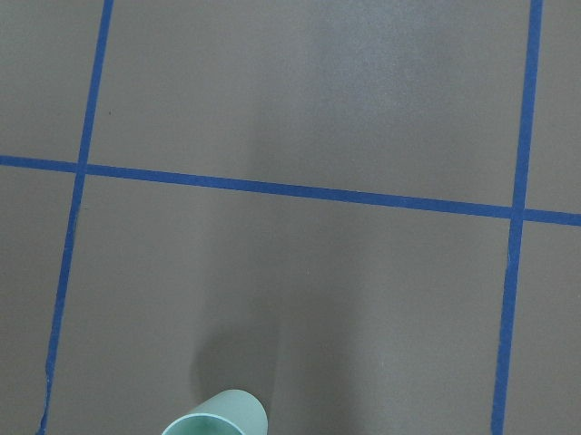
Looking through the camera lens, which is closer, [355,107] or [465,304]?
[465,304]

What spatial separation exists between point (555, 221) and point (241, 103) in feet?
0.968

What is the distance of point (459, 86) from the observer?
37.0 centimetres

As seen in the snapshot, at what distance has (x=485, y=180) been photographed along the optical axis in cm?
36.2

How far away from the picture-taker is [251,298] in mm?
382

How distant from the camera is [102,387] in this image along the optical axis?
0.394m

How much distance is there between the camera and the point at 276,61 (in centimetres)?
39.4

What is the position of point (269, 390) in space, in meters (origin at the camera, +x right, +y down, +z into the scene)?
(-0.019, 0.156, 0.374)

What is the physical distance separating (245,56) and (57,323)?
0.315 meters

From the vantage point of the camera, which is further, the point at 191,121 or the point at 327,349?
the point at 191,121

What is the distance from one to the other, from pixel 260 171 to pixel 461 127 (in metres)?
0.182

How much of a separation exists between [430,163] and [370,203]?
2.47 inches

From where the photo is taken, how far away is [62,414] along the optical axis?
0.398 metres

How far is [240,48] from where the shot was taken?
39.9 centimetres

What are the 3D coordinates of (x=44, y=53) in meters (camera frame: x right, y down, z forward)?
(-0.251, -0.166, 0.427)

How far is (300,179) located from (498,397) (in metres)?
0.250

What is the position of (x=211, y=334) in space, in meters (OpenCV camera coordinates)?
(-0.072, 0.109, 0.384)

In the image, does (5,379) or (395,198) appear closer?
(395,198)

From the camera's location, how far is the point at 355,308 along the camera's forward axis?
14.53 inches

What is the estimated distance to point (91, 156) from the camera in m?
0.412

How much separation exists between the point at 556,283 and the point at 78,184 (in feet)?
1.459
